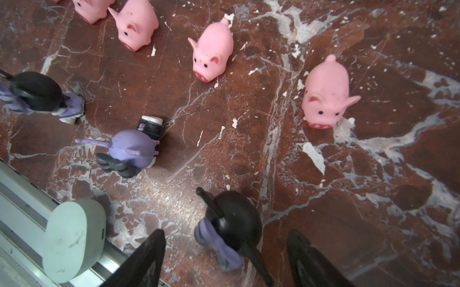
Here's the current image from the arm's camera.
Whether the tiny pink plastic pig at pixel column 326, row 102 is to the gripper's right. Yes
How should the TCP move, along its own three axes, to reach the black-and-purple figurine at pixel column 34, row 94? Left: 6.4 in / up: 2.4 in / forward: 3.3 in
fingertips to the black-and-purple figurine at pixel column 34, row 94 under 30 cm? Yes
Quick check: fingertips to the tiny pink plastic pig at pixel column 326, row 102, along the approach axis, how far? Around 2.2 in
